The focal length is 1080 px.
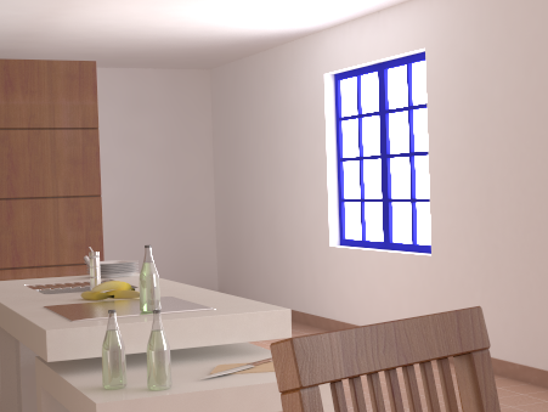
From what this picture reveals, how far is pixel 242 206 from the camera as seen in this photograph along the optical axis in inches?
431

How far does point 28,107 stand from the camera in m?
6.40

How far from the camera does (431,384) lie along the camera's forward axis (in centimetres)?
131

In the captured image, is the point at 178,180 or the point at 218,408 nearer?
the point at 218,408

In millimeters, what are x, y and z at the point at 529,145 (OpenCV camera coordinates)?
(1502, -359, 6242)

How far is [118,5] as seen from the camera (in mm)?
7562

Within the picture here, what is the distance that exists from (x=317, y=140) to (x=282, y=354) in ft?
26.2

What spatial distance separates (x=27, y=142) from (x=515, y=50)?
2910 millimetres

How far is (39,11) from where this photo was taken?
7763 mm

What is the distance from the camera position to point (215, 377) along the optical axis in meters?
3.33

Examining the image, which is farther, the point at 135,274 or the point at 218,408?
the point at 135,274

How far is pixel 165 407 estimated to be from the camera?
121 inches

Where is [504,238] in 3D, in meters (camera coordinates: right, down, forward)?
(1.42, 0.20, 6.52)

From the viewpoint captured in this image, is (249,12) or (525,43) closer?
(525,43)

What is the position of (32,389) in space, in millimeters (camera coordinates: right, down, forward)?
(-958, 733, 4416)

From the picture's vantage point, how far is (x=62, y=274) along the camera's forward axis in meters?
6.47

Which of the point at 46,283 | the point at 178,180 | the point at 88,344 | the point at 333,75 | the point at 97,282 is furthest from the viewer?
the point at 178,180

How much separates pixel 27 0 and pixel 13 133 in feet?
4.38

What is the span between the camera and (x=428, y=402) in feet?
4.29

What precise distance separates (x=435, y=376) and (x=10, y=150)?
2889 mm

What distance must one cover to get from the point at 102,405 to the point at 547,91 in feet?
12.6

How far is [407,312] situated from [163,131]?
4.64 metres

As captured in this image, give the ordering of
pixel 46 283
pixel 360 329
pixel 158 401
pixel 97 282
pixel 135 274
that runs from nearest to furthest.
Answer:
pixel 360 329 → pixel 158 401 → pixel 97 282 → pixel 46 283 → pixel 135 274
